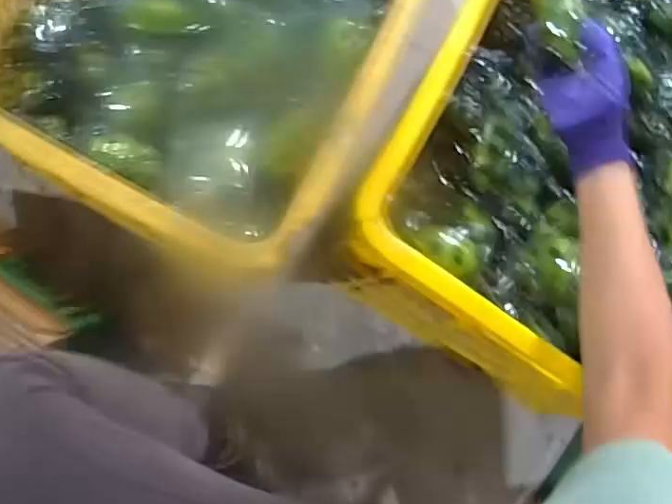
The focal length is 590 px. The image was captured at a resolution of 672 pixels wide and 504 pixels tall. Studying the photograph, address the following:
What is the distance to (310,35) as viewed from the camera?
507 millimetres

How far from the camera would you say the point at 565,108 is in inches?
19.05

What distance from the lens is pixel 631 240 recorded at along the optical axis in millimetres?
398

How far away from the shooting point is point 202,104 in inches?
19.89

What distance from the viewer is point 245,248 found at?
0.41 metres

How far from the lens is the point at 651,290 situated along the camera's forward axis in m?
0.37

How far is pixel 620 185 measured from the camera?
42.9 centimetres

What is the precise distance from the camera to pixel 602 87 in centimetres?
45.4
